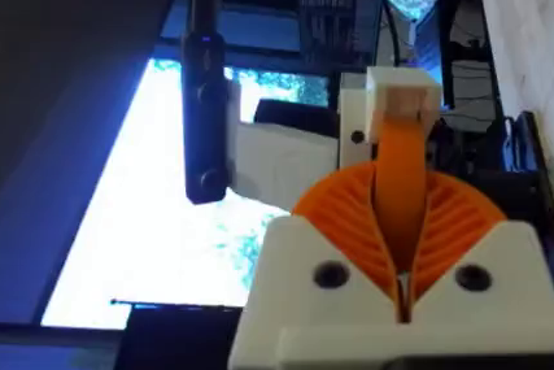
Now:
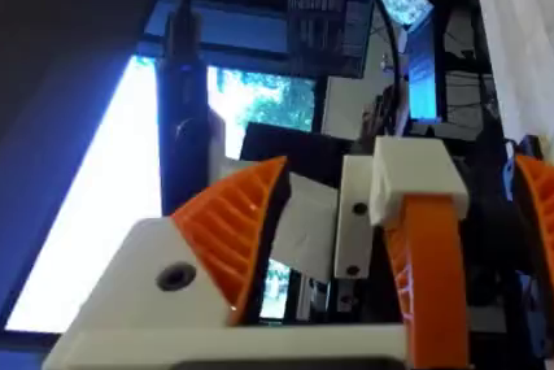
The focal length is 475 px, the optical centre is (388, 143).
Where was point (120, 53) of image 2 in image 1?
[137, 58]
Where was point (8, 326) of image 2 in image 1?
[44, 322]
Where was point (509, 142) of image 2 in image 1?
[507, 119]
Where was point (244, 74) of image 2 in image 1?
[259, 75]
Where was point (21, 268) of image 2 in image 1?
[52, 266]
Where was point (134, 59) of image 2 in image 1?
[152, 62]
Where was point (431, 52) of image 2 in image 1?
[437, 41]
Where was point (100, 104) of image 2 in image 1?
[121, 107]
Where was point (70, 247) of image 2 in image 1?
[98, 245]
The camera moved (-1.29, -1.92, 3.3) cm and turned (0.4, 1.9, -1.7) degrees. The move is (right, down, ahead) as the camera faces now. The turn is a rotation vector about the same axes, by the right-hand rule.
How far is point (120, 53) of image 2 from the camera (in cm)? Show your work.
Match in image 1: (137, 58)
Lens distortion: small
Corrected for the turn = (137, 58) rotated by (-0.4, -1.9, 1.7) degrees = (119, 52)
Disparity in x = 119 - 120 = -1 px, too small to triangulate
Estimated depth ≈ 288.7 cm
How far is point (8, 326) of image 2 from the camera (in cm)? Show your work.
Match in image 1: (44, 322)
Lens distortion: small
Corrected for the turn = (44, 322) rotated by (-0.4, -1.9, 1.7) degrees = (13, 320)
Disparity in y = 320 - 326 = -6 px, too small to triangulate
Estimated depth ≈ 202.2 cm
